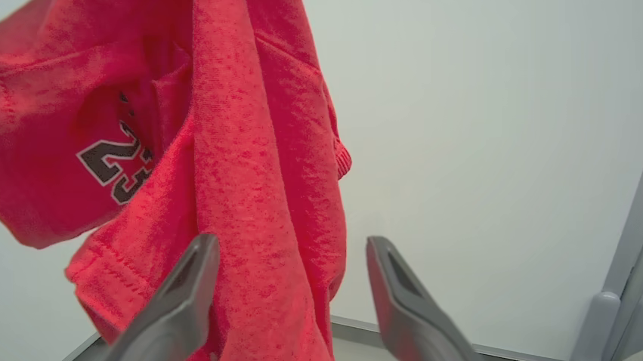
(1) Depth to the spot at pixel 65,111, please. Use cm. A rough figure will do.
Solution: 13cm
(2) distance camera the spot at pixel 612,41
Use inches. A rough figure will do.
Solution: 21in
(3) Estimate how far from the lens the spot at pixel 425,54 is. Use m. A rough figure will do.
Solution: 0.59m
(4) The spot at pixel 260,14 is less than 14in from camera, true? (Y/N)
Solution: Y
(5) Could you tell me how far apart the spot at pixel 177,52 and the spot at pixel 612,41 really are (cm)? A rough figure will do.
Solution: 60cm
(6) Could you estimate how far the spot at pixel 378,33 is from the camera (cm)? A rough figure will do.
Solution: 60cm
